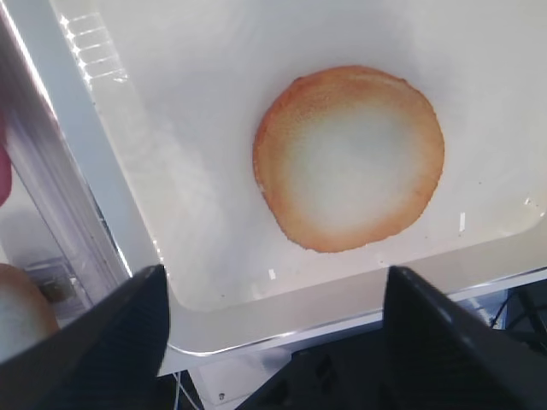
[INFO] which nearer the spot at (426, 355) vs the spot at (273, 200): the spot at (426, 355)
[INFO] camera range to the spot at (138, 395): 0.098 m
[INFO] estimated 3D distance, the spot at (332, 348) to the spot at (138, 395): 0.493 m
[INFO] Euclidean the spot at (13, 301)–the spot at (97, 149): 0.082 m
